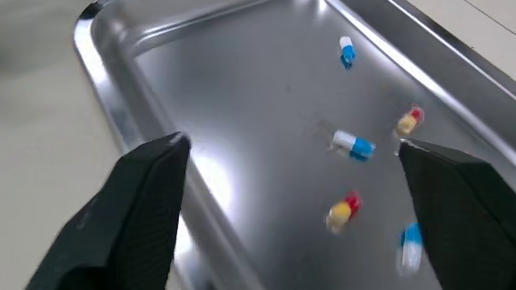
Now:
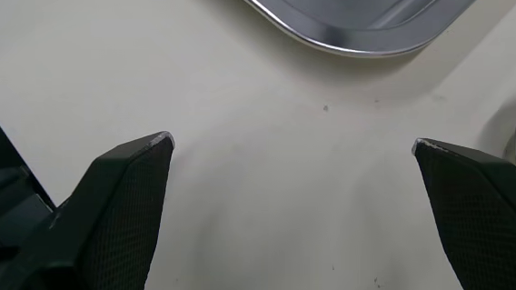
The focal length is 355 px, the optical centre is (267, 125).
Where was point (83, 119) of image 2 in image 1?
out of view
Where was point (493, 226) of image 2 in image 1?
on the gripper
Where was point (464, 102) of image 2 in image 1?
out of view
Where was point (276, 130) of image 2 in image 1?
out of view
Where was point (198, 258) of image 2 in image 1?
out of view
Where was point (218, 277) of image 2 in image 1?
out of view
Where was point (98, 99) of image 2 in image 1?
out of view
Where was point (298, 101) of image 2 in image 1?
out of view
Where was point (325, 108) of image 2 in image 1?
out of view
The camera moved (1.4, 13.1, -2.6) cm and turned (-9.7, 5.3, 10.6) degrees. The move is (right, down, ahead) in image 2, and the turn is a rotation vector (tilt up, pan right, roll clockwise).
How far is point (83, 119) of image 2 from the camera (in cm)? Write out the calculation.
Match in image 1: out of view, so can't triangulate
Depth: about 13.8 cm
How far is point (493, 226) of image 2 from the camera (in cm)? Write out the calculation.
Match in image 1: it moves with the camera, so can't triangulate
Depth: about 6.8 cm
